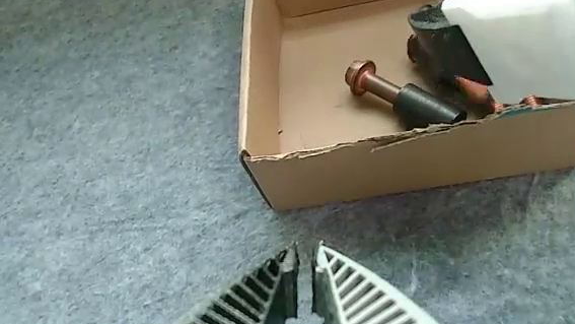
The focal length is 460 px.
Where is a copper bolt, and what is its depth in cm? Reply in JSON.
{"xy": [361, 77], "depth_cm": 25.3}
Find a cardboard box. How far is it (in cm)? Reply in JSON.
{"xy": [330, 4], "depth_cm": 30.5}
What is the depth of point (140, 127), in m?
0.291
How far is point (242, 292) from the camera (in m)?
0.104
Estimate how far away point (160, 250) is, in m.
0.238
